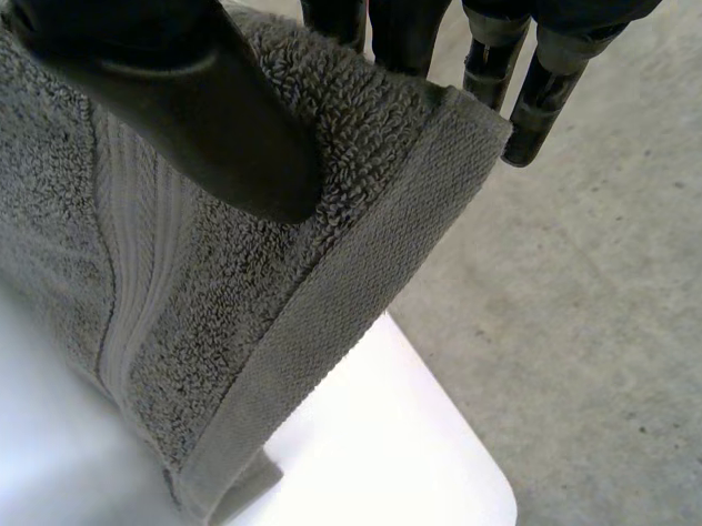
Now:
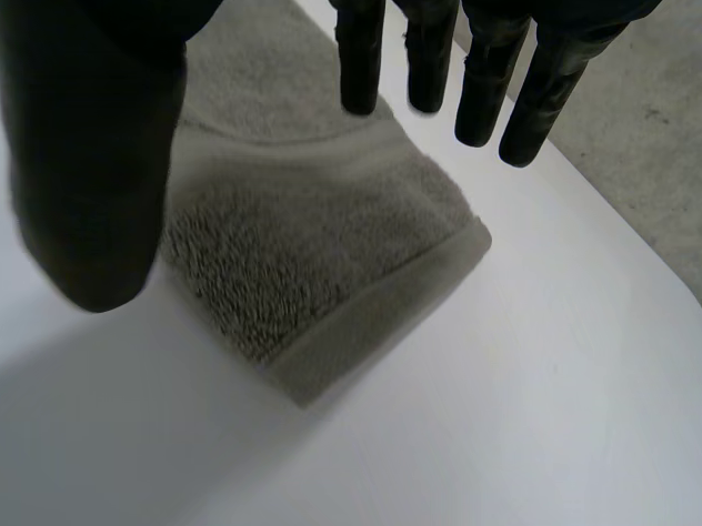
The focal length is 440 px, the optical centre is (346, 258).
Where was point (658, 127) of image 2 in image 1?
[483, 344]
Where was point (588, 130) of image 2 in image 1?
[435, 336]
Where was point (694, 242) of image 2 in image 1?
[511, 440]
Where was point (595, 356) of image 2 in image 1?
out of view
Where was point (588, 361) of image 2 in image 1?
out of view
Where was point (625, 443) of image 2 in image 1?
out of view
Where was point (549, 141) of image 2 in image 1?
[406, 340]
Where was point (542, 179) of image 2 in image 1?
[381, 386]
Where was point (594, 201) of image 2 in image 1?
[433, 399]
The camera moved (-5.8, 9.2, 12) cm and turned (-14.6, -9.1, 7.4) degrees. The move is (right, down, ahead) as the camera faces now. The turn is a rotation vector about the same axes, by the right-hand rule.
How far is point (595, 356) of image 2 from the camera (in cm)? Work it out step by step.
Same point in image 1: out of view, so can't triangulate
Depth by eye ≈ 29.4 cm
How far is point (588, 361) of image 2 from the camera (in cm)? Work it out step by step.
Same point in image 1: out of view, so can't triangulate
Depth by eye ≈ 28.3 cm
